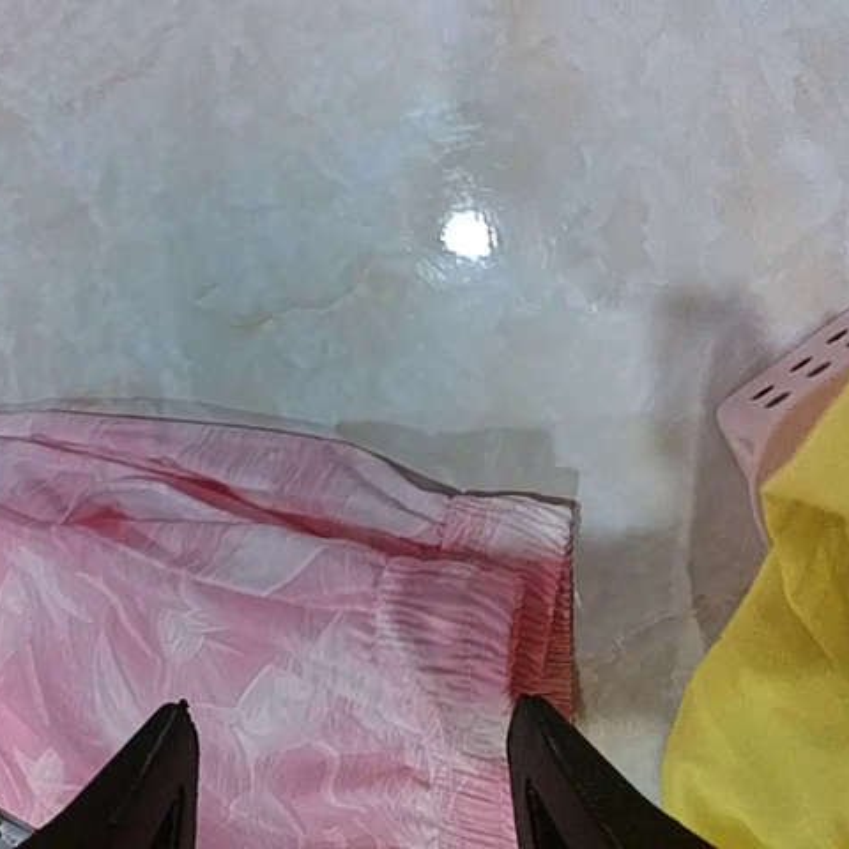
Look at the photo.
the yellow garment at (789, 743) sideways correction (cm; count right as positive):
+9
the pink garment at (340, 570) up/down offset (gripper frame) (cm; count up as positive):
-5
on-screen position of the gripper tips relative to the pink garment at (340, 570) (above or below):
below
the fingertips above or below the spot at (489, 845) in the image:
above
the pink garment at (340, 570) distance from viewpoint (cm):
20
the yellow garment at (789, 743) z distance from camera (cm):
9
